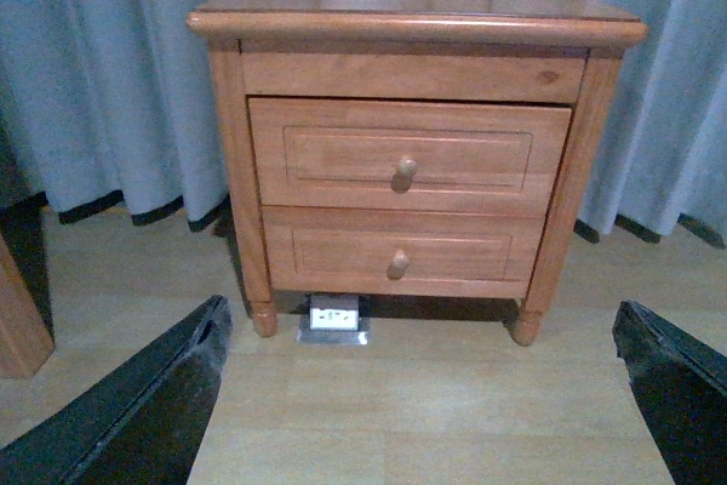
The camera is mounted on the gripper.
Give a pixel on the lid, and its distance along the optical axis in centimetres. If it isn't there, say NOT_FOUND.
NOT_FOUND
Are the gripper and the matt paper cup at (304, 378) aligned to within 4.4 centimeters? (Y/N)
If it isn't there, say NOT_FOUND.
NOT_FOUND
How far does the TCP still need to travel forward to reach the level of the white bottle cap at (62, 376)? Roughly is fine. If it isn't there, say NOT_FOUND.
NOT_FOUND
